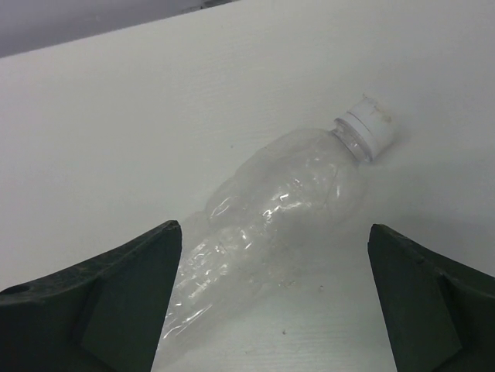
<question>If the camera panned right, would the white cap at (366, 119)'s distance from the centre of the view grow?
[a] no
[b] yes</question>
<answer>a</answer>
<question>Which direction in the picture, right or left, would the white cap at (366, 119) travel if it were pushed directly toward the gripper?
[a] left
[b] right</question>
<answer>a</answer>
